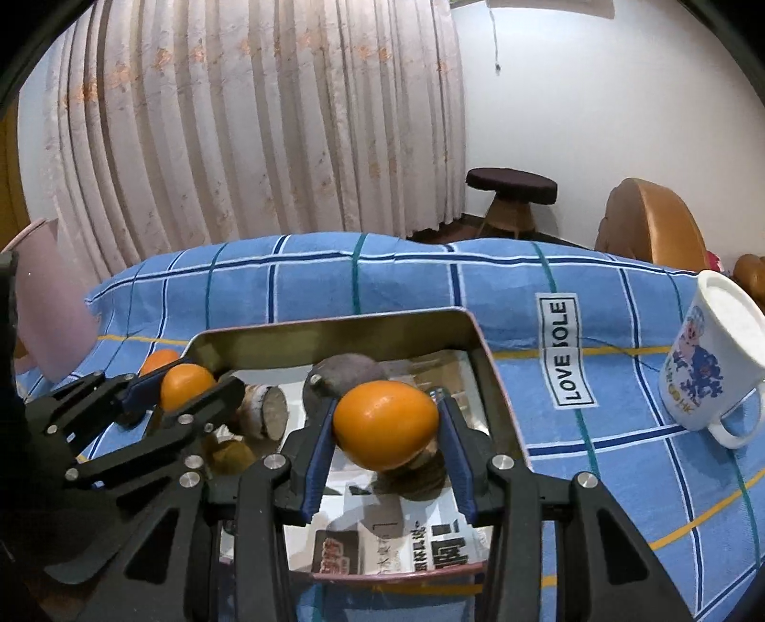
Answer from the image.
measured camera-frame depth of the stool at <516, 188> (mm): 1470
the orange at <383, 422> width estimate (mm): 36
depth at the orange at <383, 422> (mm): 96
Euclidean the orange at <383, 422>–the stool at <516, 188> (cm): 179.8
